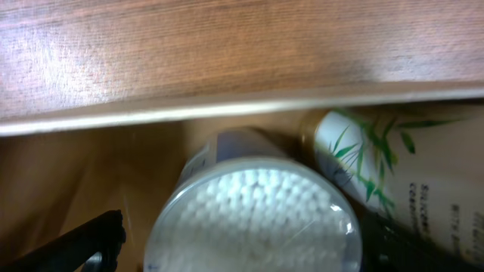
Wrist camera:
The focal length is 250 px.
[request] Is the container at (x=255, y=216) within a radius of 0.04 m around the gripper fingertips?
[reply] yes
